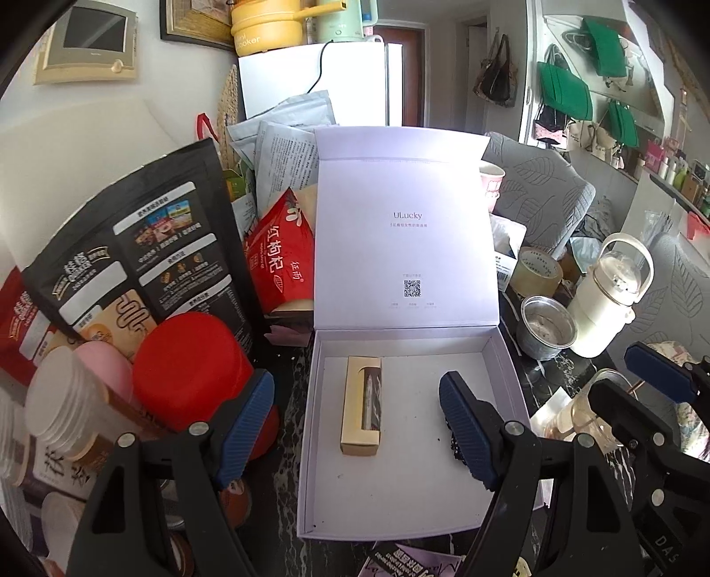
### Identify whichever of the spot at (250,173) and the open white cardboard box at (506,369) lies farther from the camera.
the spot at (250,173)

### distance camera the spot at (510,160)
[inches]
around 23.9 in

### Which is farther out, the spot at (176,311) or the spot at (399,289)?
the spot at (399,289)

